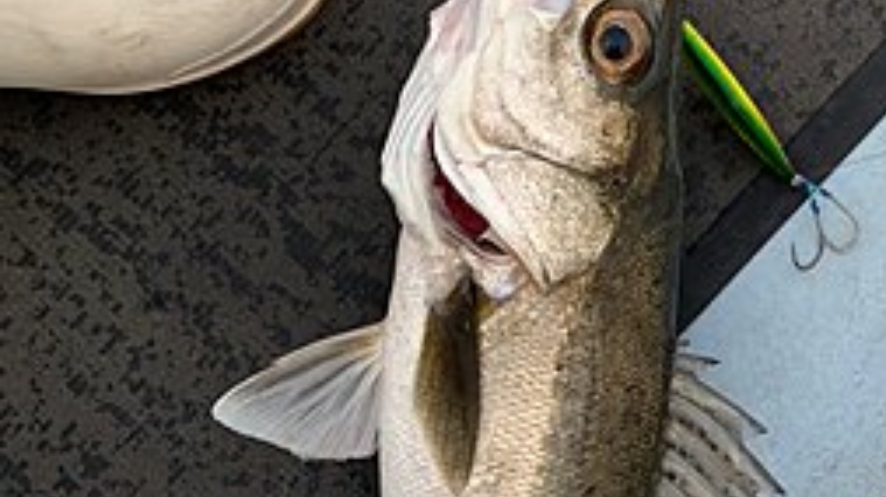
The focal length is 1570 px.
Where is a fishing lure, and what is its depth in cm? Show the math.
Location: (765, 141)
Opposite edges: (684, 22), (845, 253)
Size in the image = √((845 - 684)² + (253 - 22)²) = 282 px
True size ≈ 11.0 cm
Distance from the camera = focal length · true size / size in the image = 1570 · 11.0 / 282 = 61.2 cm
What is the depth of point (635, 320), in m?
0.501
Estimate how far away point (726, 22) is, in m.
0.637
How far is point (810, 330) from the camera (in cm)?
63.3
